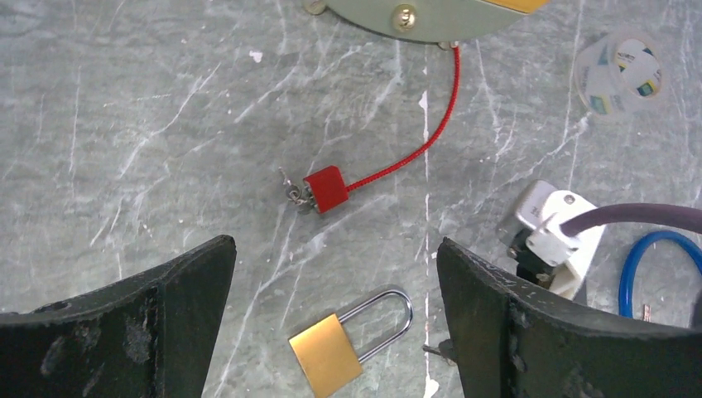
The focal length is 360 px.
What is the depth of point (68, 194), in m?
0.273
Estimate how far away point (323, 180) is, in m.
0.312
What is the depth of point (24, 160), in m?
0.268
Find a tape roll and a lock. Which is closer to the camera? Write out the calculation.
Tape roll: pixel (617, 74), depth: about 42.6 cm
Lock: pixel (329, 361), depth: about 29.8 cm
Comparison: 29.8 < 42.6
Closer: lock
